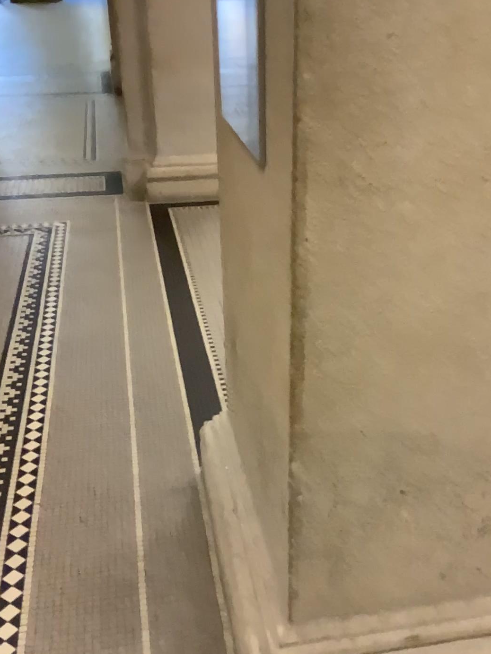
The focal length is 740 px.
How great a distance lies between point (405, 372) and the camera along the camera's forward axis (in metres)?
1.29

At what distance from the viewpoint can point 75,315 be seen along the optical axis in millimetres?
3542

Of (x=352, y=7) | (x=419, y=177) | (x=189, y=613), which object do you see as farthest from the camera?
(x=189, y=613)

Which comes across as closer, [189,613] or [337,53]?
[337,53]

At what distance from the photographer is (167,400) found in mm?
2828

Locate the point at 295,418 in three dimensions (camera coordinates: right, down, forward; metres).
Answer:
(0.09, 0.16, 1.31)

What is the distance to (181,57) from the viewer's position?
15.8 feet

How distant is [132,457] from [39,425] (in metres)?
0.42

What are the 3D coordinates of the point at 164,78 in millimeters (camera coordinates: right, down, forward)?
(-531, -1630, 4958)

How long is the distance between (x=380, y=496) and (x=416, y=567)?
221 millimetres

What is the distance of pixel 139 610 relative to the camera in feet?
6.26

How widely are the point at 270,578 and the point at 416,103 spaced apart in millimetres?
1036

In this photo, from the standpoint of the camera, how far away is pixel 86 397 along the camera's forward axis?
9.44 feet

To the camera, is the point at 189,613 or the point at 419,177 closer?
the point at 419,177

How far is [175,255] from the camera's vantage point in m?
4.16

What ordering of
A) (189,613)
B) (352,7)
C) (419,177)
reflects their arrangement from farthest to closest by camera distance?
(189,613)
(419,177)
(352,7)

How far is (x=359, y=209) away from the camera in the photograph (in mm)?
1147

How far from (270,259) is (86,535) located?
1.25 m

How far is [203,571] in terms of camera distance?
2041mm

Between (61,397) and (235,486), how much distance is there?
1.19 meters

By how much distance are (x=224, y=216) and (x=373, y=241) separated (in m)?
0.70

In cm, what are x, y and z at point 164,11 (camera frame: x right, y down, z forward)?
(-51, -199, 478)

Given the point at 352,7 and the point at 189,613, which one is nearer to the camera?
the point at 352,7
